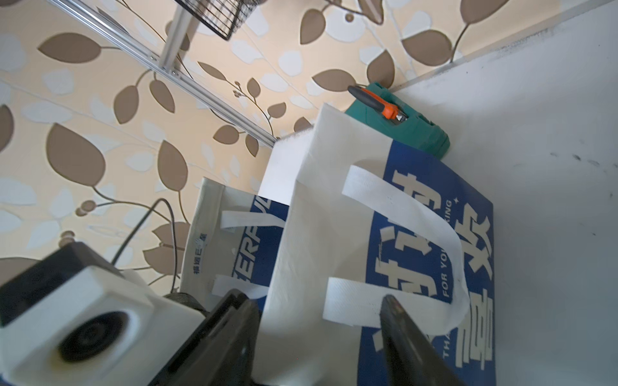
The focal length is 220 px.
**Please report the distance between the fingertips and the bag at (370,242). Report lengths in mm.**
102 millimetres

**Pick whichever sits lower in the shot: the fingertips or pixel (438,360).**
pixel (438,360)

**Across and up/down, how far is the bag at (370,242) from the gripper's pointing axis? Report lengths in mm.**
47 millimetres right, then 33 millimetres down

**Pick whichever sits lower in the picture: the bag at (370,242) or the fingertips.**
the fingertips

